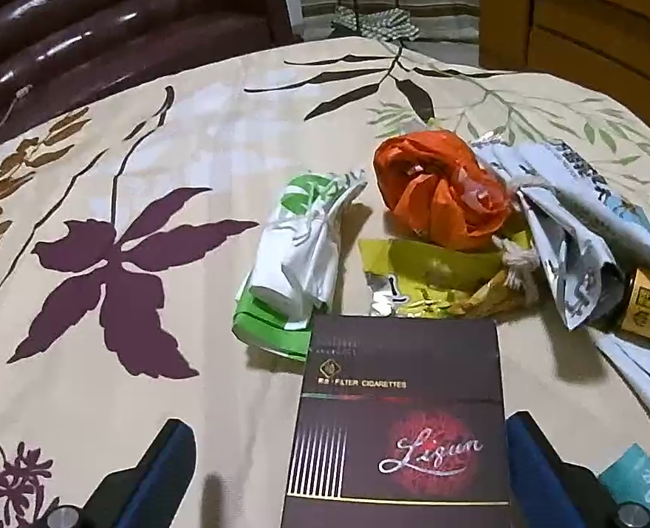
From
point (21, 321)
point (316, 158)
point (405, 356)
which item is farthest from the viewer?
point (316, 158)

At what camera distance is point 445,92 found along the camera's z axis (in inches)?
11.63

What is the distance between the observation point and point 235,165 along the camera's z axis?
24.6 cm

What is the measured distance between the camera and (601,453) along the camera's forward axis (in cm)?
10.8

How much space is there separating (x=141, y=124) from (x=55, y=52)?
5.777ft

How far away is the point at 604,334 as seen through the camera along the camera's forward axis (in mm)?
138

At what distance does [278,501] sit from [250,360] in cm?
5.1

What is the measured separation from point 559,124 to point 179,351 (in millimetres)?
243

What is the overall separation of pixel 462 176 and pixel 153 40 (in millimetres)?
1886

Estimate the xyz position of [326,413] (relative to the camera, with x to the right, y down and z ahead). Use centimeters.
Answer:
(0.0, 3.8, 11.1)

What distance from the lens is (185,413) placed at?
0.458 feet

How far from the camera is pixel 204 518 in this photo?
4.48 inches

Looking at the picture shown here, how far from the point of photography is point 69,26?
1.592 meters

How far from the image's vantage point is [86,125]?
0.398 meters

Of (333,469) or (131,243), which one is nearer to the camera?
(333,469)

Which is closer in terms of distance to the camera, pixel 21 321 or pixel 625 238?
pixel 625 238

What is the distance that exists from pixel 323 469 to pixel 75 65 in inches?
80.57

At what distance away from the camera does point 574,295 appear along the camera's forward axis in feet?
0.395

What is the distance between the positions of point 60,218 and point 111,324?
0.375 ft

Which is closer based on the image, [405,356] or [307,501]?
[307,501]

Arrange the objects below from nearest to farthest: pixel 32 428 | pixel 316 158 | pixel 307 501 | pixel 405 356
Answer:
pixel 307 501 < pixel 405 356 < pixel 32 428 < pixel 316 158

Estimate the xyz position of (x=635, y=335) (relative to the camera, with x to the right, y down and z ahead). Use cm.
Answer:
(11.2, 2.4, 13.4)

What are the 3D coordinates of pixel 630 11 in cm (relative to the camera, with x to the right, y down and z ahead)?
(86.4, -76.6, 94.3)
